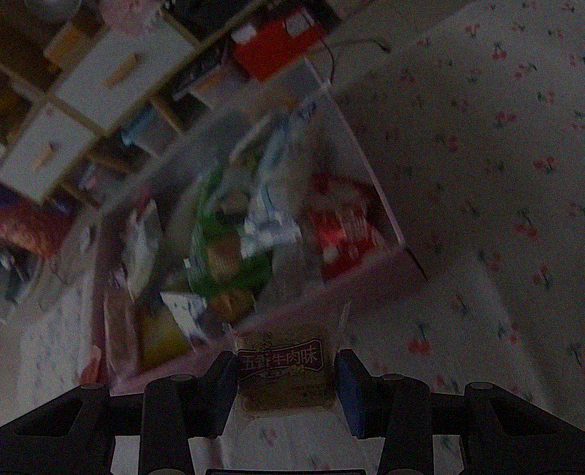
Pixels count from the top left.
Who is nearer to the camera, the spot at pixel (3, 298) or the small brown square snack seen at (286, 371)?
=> That would be the small brown square snack seen at (286, 371).
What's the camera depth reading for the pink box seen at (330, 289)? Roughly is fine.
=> It's about 196 mm away.
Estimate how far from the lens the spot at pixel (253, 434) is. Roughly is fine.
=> It's roughly 229 mm from the lens.
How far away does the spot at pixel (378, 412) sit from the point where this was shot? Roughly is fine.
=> It's 88 mm away.
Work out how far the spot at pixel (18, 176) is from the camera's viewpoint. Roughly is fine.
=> It's 1071 mm away.
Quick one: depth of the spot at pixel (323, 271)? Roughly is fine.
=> About 217 mm.
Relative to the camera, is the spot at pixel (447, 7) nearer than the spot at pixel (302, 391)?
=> No
